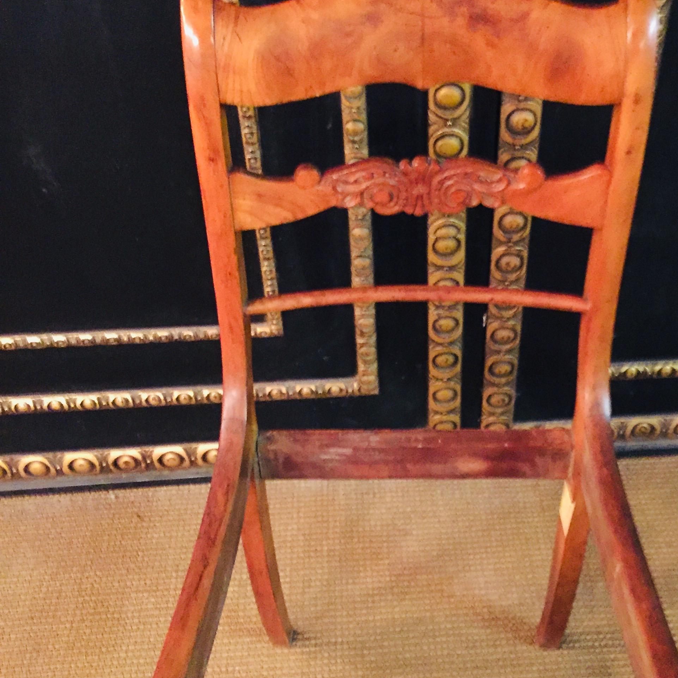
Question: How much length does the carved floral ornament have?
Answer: 23.8 cm

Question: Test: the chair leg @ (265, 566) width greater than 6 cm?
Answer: Nope

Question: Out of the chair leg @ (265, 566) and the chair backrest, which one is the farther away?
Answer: The chair leg

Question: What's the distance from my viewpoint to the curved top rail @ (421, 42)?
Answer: 111.0 cm

